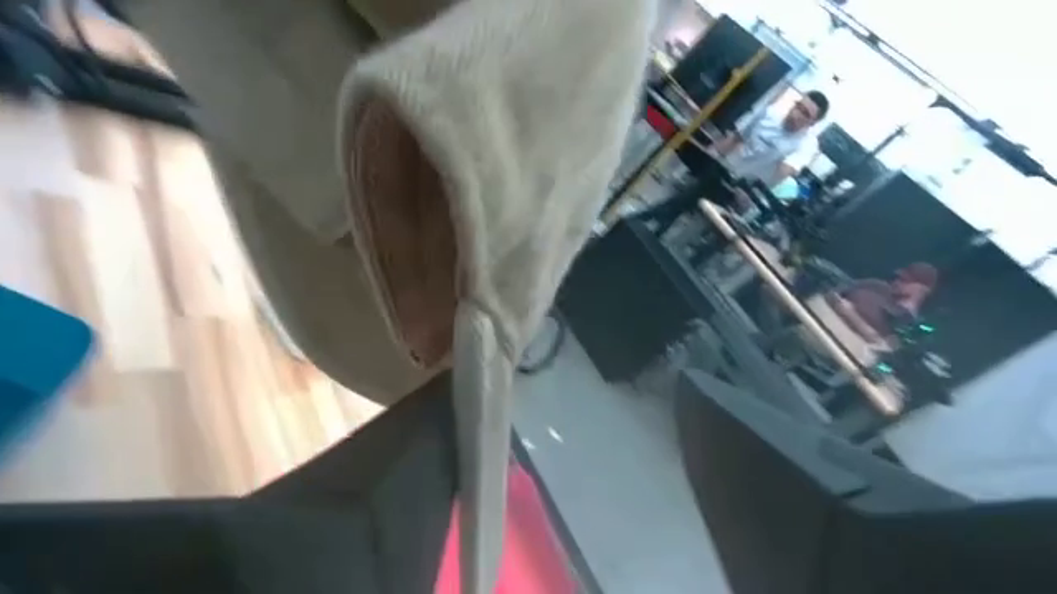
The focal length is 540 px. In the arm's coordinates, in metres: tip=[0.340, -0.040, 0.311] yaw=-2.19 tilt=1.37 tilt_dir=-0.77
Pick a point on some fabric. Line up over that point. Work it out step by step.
Fabric: at (486, 114)
Where the gripper would land: below the picture
Offset right in the picture ≈ -0.043 m
Offset up in the picture ≈ 0.019 m
Picture right, in the arm's axes = (cos(yaw), sin(yaw)) = (cos(-2.19), sin(-2.19)) = (-0.580, -0.814)
Picture up, in the arm's axes = (-sin(yaw), cos(yaw)) = (0.814, -0.580)
Move = offset right · picture right + offset up · picture up = -0.043 · (-0.580, -0.814) + 0.019 · (0.814, -0.580) = (0.040, 0.024) m
New position = tip + move = (0.340, -0.040) + (0.040, 0.024) = (0.380, -0.016) m
Length of the move = √(0.040² + 0.024²) = 0.047 m
Lined up already (within 0.02 m)? 0.047 ≥ 0.02, so no
